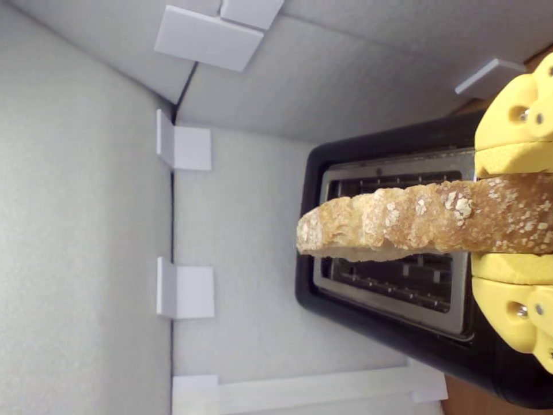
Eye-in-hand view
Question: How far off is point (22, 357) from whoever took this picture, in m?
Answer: 0.417 meters

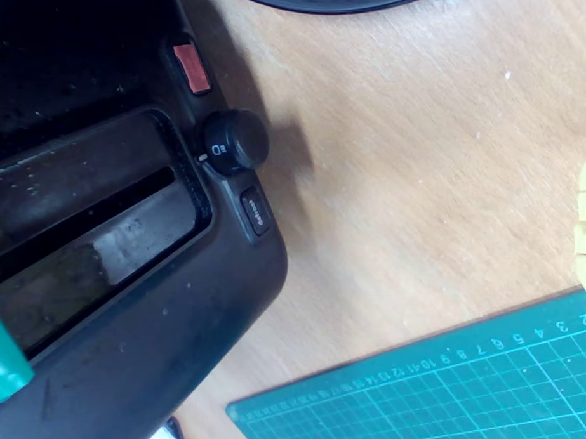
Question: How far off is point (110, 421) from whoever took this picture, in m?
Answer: 0.208 meters

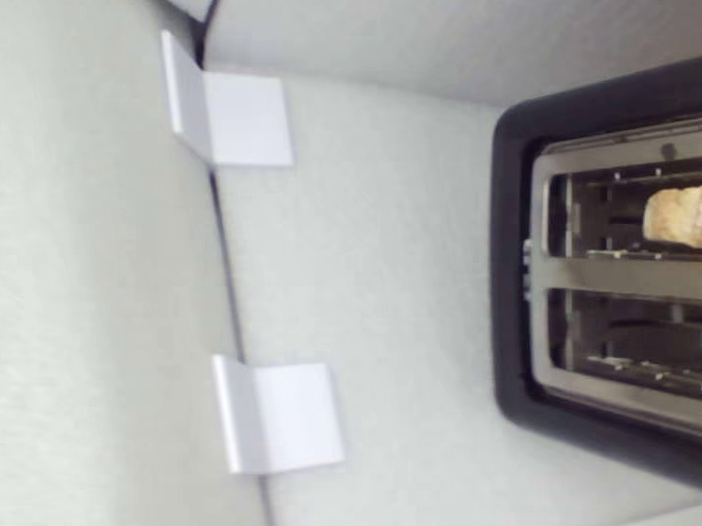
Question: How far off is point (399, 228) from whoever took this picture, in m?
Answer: 0.632 meters

